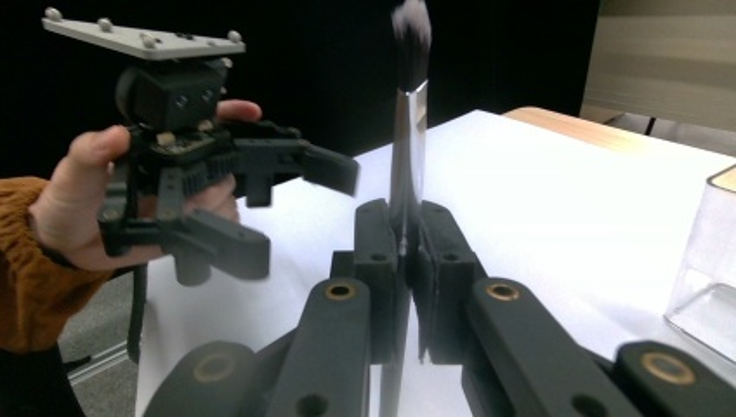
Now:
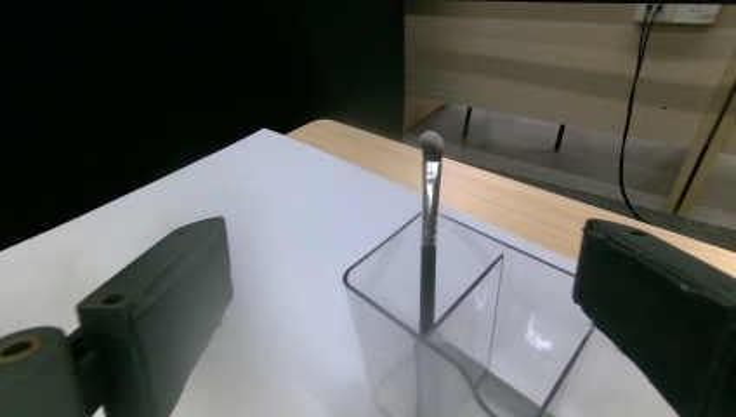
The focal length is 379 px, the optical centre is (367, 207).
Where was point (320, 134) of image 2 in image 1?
[529, 117]
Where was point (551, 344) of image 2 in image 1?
out of view
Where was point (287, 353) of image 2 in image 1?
[560, 276]
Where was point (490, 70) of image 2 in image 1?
[692, 75]
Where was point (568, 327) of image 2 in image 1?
out of view
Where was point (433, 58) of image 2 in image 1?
[616, 63]
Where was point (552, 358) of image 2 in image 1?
out of view
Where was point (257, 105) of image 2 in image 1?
[443, 97]
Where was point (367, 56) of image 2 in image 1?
[549, 57]
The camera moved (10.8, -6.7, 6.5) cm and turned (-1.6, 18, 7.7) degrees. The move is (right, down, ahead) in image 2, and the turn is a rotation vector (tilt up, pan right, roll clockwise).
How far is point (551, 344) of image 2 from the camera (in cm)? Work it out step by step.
In image 1: out of view, so can't triangulate
Estimated depth: about 16.9 cm
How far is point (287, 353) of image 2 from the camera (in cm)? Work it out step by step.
In image 1: (560, 276)
Lens distortion: small
Without the rotation = (560, 276) rotated by (1.6, -18, -7.7) degrees = (433, 243)
Parallax in x = 433 - 287 = 146 px
Pixels from centre = 433 - 367 = 66 px
Depth = (focal length * move right - pixels from centre * move ahead) / parallax = (379 * 10.8 - 66 * 6.5) / 146 = (4093.2 - 429) / 146 = 3664.2 / 146 = 25.1 cm
